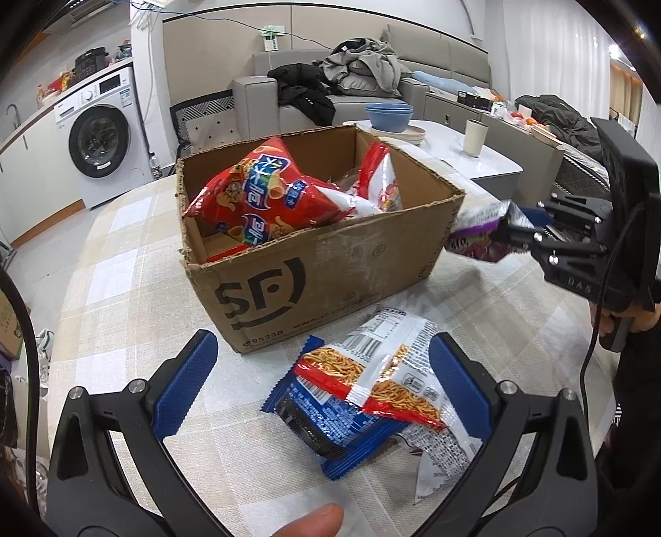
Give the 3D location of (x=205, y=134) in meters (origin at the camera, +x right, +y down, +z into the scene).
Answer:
(-1.313, -1.364, 2.341)

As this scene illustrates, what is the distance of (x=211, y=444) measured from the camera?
6.72 inches

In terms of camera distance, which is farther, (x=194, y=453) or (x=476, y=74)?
(x=476, y=74)

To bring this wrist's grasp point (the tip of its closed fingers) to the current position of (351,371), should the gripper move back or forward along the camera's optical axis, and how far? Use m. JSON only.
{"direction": "forward", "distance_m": 0.036}

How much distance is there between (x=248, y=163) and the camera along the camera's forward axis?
16.5 centimetres

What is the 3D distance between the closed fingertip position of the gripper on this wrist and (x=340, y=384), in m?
0.063

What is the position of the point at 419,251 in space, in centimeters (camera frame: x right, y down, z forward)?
(9.6, -0.8, 24.8)

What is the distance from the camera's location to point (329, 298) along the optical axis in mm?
234

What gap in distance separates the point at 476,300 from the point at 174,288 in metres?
0.403

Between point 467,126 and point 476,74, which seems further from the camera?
point 476,74

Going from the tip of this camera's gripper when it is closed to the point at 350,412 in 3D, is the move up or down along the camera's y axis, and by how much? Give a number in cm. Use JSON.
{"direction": "down", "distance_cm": 7.3}

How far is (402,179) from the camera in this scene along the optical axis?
0.956 feet

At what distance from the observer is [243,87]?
1.312 metres

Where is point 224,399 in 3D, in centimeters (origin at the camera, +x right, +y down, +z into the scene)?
(-9.7, 13.5, 20.5)

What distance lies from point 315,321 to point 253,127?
64.58 inches

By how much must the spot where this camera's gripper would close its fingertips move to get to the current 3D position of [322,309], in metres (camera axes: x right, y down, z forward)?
(-0.002, 0.013, 0.112)

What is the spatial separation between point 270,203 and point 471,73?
491.1 centimetres

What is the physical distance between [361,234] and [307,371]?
10.9 cm

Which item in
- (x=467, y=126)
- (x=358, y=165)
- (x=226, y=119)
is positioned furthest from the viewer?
(x=226, y=119)

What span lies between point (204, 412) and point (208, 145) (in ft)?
9.471

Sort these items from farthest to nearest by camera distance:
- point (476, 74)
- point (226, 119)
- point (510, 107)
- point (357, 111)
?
1. point (476, 74)
2. point (226, 119)
3. point (357, 111)
4. point (510, 107)

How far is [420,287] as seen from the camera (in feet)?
1.003

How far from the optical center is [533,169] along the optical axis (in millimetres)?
1097

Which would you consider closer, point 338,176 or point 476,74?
point 338,176

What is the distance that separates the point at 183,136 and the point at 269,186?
2872mm

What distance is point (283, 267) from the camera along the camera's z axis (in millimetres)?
175

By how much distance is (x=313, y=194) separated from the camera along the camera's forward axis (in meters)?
0.156
